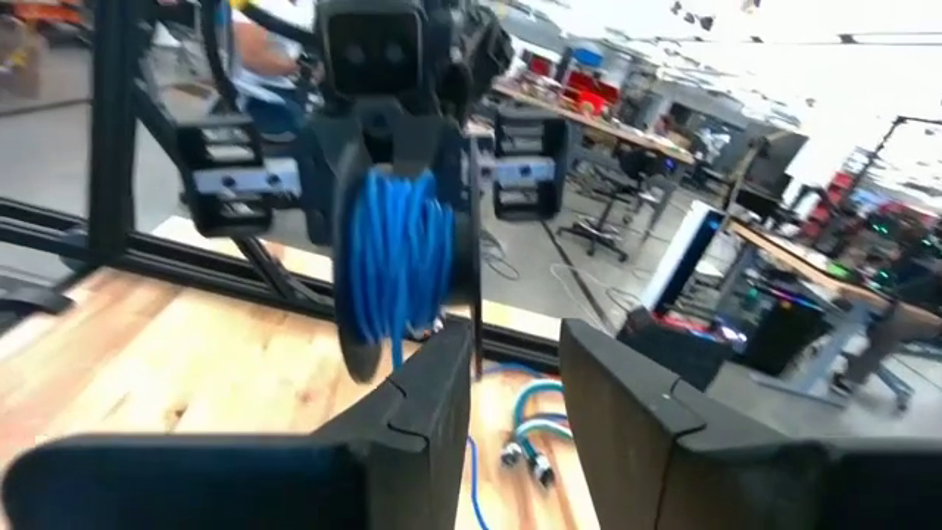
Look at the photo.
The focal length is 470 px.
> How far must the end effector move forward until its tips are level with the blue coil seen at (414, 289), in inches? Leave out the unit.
1.7
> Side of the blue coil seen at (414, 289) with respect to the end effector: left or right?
left
